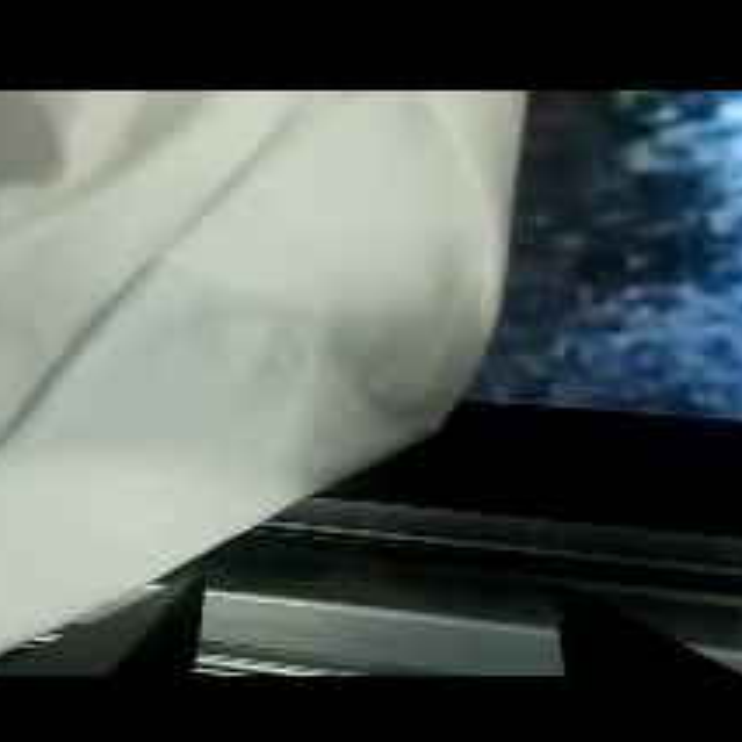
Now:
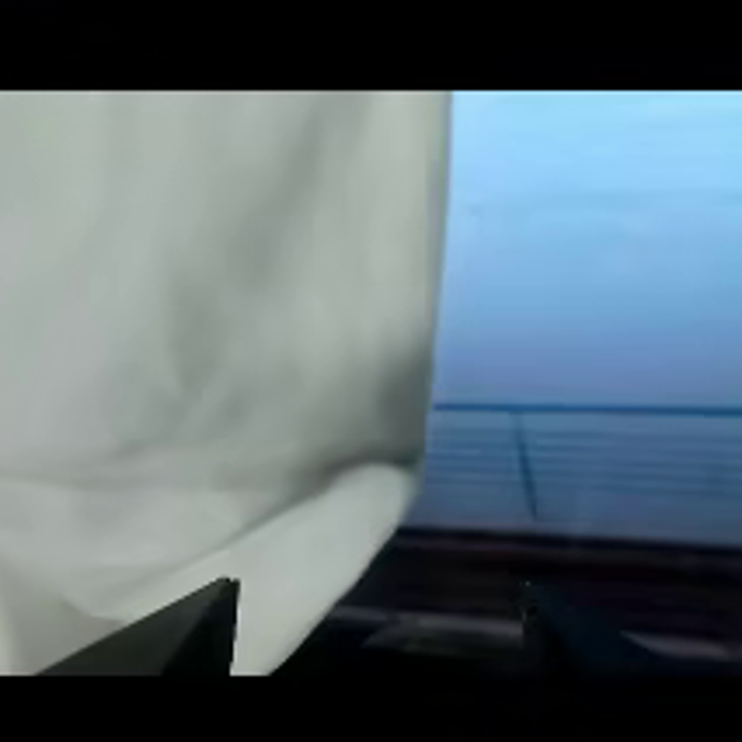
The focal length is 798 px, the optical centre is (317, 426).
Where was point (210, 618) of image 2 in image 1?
on the gripper
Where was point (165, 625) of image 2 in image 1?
on the gripper
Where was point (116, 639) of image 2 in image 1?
on the gripper
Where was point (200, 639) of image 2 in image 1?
on the gripper
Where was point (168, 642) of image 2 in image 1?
on the gripper
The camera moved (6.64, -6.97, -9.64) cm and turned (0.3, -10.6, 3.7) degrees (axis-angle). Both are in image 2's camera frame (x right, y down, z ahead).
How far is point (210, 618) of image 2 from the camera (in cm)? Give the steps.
Same point in image 1: it moves with the camera, so can't triangulate
Depth by eye ≈ 14.6 cm
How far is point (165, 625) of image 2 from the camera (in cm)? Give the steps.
Same point in image 1: it moves with the camera, so can't triangulate
Depth by eye ≈ 13.4 cm
